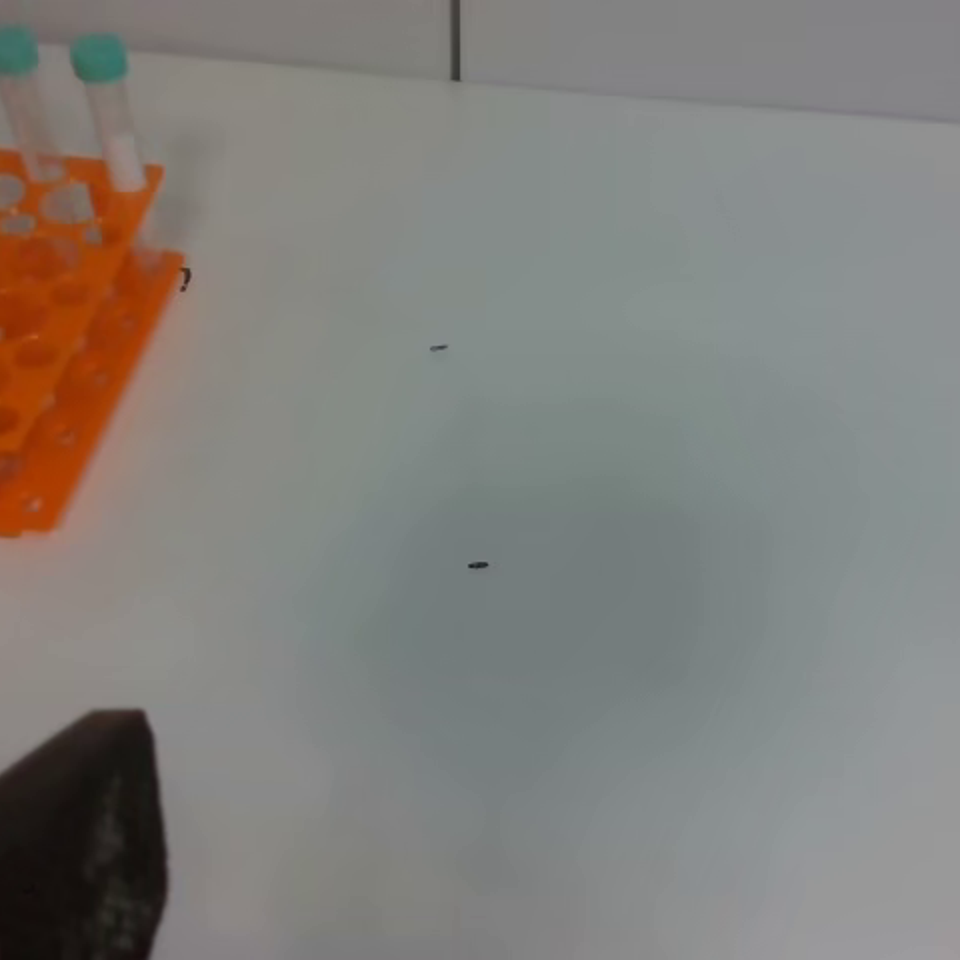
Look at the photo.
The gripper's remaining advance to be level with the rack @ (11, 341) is 13.9 inches.
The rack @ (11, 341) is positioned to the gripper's left.
